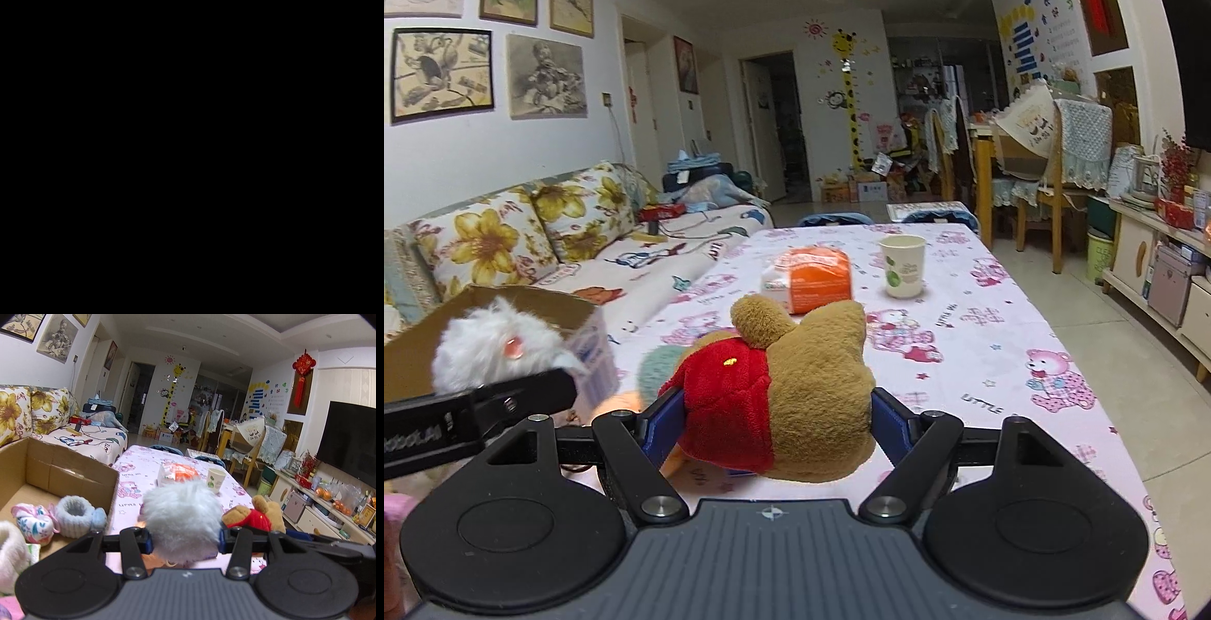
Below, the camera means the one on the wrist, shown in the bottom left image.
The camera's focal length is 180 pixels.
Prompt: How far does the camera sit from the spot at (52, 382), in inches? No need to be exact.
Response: The spot at (52, 382) sits about 42 in away.

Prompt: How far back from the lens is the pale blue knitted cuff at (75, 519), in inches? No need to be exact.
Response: Maybe 7 in.

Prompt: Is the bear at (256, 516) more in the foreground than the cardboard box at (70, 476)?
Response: Yes.

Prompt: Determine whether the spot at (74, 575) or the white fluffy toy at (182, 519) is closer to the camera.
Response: The spot at (74, 575) is in front.

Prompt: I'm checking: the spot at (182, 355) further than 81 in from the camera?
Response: Yes.

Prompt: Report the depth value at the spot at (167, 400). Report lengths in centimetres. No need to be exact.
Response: Somewhere near 356 cm.

